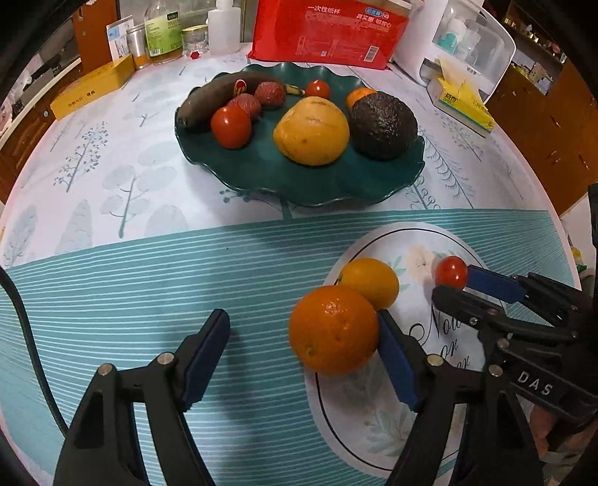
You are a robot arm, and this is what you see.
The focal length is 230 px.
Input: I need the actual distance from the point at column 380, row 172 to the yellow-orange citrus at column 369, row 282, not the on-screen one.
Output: Around 109 mm
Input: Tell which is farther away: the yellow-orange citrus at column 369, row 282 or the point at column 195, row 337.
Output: The yellow-orange citrus at column 369, row 282
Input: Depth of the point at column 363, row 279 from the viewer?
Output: Around 117 mm
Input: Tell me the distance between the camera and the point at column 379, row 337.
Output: Around 100 mm
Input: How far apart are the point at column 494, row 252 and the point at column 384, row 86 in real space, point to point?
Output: Around 319 mm
